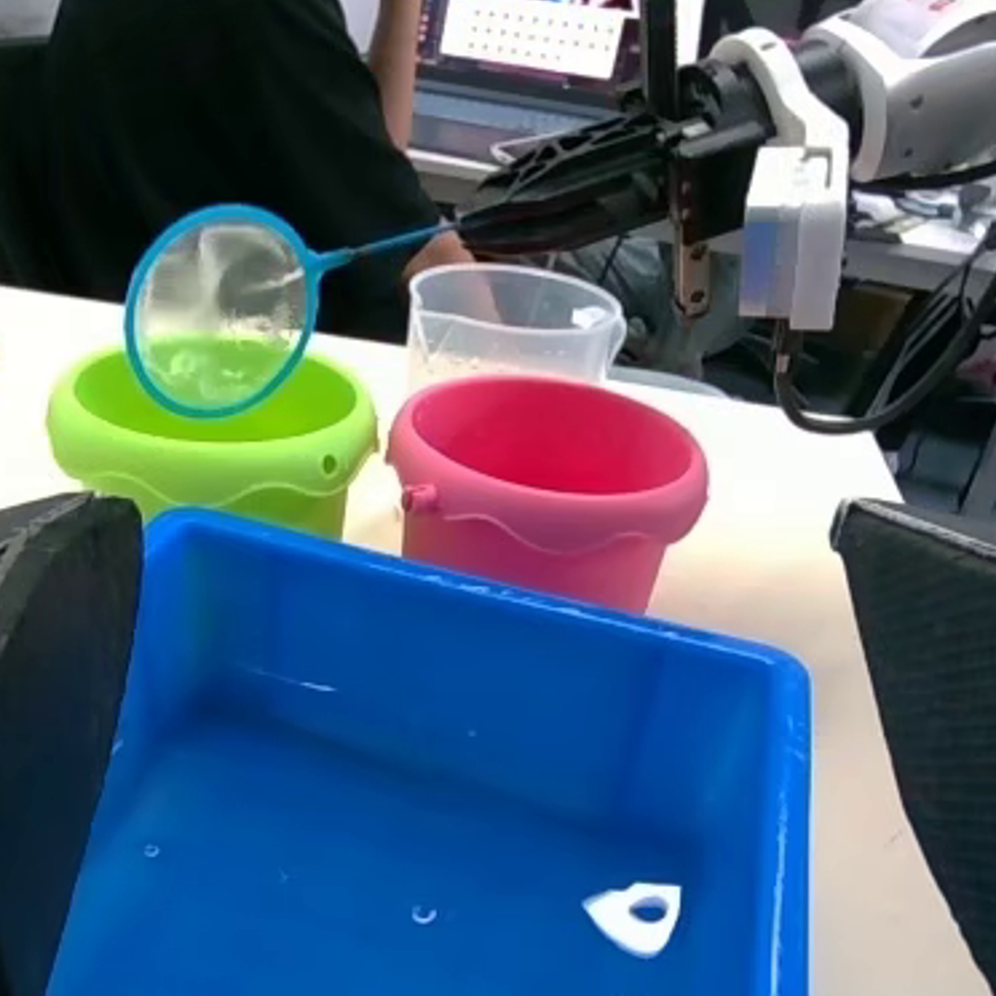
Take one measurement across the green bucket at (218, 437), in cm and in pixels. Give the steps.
Physical size ≈ 10.6 cm
Edges: (50, 423), (370, 451)
Size in the image = √((370 - 50)² + (451 - 423)²) = 321 px
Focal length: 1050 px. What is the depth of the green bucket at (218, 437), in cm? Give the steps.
Depth = focal length × physical size / size in the image = 1050 × 10.6 / 321 = 34.7 cm
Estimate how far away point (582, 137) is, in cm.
37.7
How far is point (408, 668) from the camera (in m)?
0.318
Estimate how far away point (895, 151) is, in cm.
36.6
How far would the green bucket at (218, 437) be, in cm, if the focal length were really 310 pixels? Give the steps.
Depth = focal length × physical size / size in the image = 310 × 10.6 / 321 = 10.2 cm
